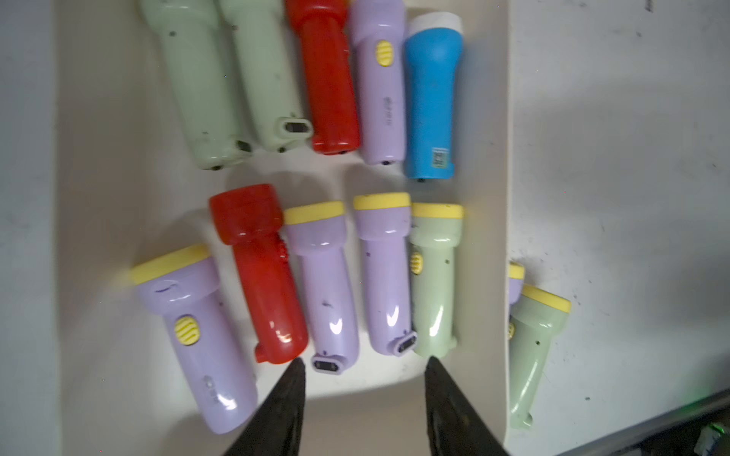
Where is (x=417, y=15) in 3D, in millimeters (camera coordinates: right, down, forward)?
(49, -175, 231)

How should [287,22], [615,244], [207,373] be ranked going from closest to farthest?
1. [207,373]
2. [287,22]
3. [615,244]

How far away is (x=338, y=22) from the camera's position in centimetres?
18.8

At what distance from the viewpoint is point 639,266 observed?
11.97 inches

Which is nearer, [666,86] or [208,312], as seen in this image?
[208,312]

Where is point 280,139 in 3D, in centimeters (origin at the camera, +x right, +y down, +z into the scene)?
(-5.8, -5.5, 18.0)

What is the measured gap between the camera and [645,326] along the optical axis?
12.12 inches

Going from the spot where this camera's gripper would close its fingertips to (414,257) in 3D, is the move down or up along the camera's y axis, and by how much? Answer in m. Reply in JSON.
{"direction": "up", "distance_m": 0.024}

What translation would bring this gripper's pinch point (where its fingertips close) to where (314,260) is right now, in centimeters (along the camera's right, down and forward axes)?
(-3.5, -2.5, 8.9)

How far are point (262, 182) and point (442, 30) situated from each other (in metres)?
0.176

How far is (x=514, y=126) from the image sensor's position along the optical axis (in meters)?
0.263

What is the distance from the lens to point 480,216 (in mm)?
195

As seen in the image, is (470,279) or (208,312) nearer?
(208,312)

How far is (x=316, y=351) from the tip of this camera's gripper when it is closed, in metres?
0.111

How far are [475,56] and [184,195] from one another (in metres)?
0.245

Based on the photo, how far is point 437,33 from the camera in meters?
0.192

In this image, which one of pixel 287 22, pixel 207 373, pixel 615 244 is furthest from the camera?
pixel 615 244

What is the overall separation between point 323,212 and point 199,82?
112 mm

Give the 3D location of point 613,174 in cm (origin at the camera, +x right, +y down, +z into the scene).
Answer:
(28.7, -5.2, 29.3)

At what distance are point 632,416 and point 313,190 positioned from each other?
446mm

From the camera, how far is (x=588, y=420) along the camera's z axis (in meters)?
0.291

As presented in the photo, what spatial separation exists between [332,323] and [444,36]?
0.217 m

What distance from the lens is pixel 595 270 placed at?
0.290 meters

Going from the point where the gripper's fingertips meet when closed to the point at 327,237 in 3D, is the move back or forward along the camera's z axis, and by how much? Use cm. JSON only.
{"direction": "forward", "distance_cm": 8.7}

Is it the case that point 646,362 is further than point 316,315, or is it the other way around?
point 646,362

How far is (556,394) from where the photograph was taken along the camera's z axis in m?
0.280

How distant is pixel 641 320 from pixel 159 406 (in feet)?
1.627
